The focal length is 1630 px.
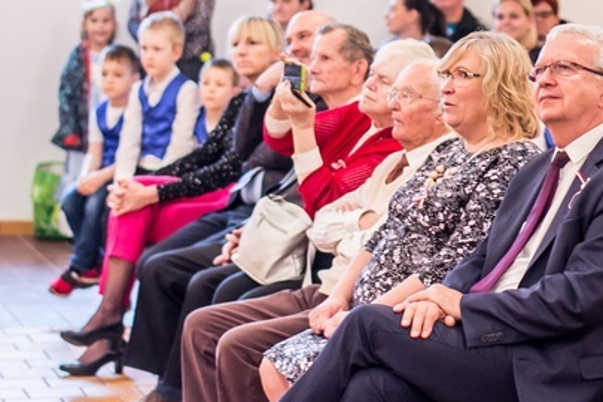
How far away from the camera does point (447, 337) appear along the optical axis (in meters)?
3.43

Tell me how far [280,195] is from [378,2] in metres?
5.11

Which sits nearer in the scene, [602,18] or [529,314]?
[529,314]

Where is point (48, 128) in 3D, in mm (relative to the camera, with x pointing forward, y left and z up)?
(9792, 1508, 432)

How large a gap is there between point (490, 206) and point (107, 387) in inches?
91.7

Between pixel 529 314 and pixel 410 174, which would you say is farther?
pixel 410 174

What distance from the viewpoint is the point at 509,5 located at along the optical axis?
8439 mm

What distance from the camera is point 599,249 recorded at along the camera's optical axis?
3.30 meters

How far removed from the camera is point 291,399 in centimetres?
353

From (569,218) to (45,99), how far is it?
671 centimetres

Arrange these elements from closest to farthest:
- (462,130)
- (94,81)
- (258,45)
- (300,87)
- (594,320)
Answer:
(594,320) < (462,130) < (300,87) < (258,45) < (94,81)

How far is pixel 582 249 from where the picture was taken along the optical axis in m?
3.33

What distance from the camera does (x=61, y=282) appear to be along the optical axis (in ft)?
22.1

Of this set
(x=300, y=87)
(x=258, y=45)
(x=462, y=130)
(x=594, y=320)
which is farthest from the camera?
(x=258, y=45)

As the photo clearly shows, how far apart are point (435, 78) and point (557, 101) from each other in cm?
70

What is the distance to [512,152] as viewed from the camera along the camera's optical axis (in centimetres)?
386

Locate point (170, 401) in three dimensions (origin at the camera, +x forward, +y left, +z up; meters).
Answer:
(5.13, 0.41, -0.63)

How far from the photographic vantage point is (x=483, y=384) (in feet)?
11.1

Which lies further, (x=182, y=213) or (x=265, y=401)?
(x=182, y=213)

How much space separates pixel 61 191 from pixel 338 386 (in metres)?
6.13

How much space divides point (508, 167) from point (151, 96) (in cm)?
307

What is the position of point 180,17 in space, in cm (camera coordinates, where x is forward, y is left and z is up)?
(925, 68, 104)

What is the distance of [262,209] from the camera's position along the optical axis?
4.88 m
